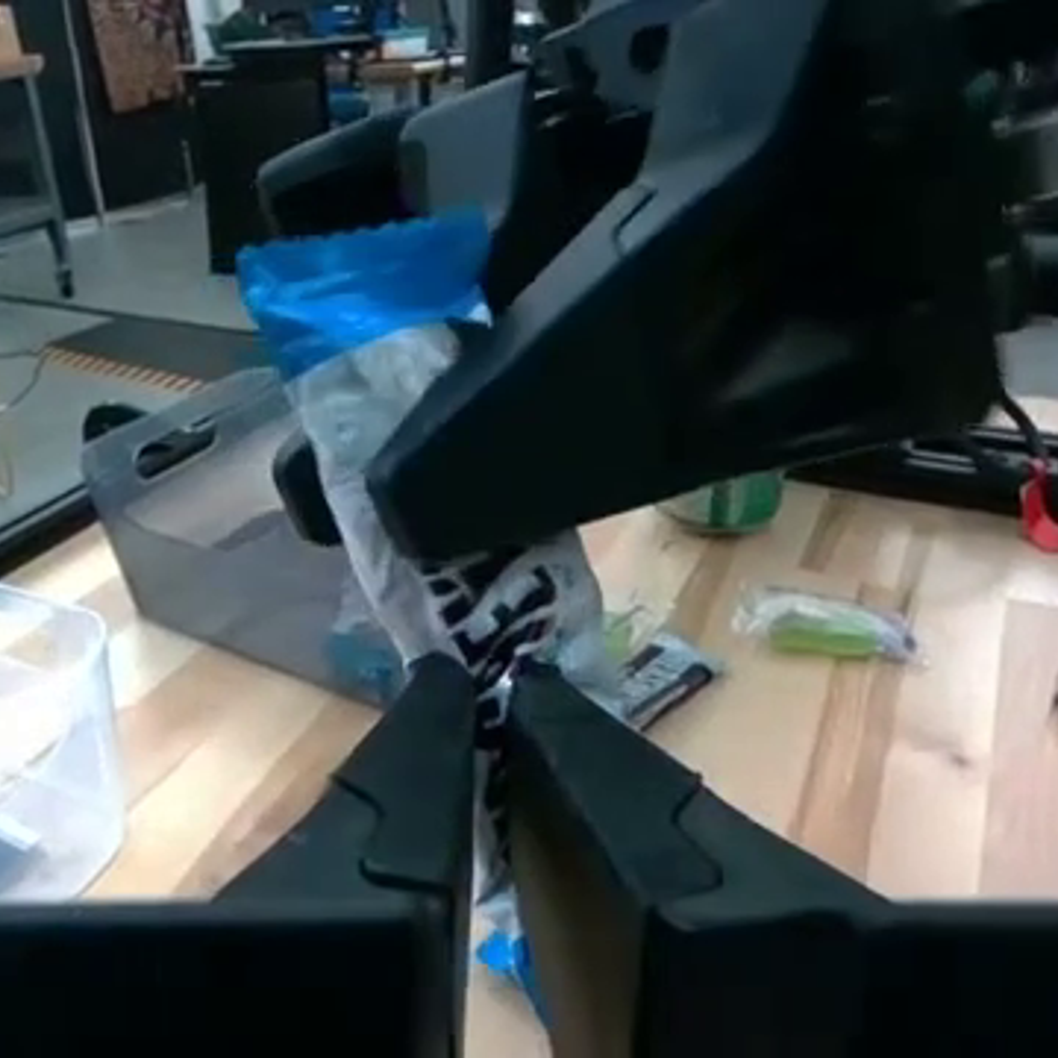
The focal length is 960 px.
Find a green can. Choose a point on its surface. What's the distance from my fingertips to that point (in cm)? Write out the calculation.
Where the fingertips would meet: pixel (490, 704), depth ≈ 11.0 cm
Green can: pixel (730, 509), depth ≈ 47.1 cm
Forward = object depth - fingertip depth = 47.1 - 11.0 = 36.1 cm
Right of the fingertips ≈ 15.2 cm
Down from the fingertips ≈ -3.3 cm
Distance = √(forward² + right² + down²) = √(36.1² + 15.2² + (-3.3)²) = 39.3 cm
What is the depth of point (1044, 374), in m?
0.70
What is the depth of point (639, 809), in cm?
7.0
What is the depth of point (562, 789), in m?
0.07
